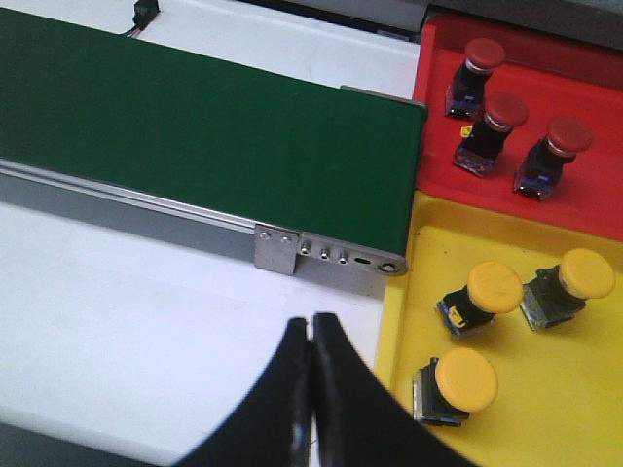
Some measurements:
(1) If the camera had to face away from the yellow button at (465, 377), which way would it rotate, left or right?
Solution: Left
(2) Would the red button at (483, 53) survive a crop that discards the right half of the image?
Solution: No
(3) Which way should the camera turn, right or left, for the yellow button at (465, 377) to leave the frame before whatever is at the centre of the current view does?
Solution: Left
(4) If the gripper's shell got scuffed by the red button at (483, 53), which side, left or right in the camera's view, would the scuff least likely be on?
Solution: Left
